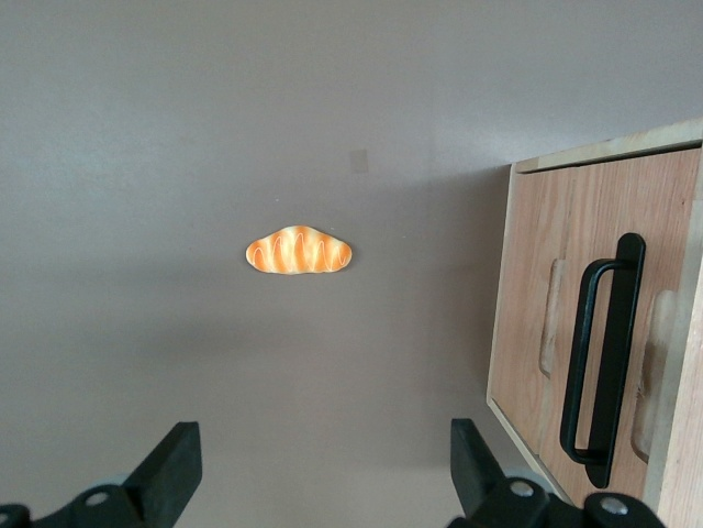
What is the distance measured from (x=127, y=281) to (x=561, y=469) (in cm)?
56.7

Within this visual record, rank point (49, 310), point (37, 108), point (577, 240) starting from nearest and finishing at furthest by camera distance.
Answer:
point (577, 240), point (37, 108), point (49, 310)

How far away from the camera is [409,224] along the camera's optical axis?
575mm

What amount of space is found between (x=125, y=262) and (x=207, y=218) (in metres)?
0.13

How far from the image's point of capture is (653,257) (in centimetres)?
30.0

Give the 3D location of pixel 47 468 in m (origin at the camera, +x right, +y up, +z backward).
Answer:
(-0.448, -0.288, -0.619)

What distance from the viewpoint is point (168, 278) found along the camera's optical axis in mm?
582

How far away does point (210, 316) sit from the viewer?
590 mm

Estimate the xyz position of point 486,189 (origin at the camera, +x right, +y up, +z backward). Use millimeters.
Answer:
(176, 108, -570)

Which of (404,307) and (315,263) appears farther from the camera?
(404,307)

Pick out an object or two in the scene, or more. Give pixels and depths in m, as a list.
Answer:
- roll (299, 252): 0.543 m
- top drawer (549, 330): 0.441 m

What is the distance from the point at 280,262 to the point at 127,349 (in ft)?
0.85

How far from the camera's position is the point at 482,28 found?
54.0cm

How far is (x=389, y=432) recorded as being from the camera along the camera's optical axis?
61.9cm

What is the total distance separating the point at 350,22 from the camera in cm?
53.6

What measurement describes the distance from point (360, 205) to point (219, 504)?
49.0 cm

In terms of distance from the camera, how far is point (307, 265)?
1.806 feet
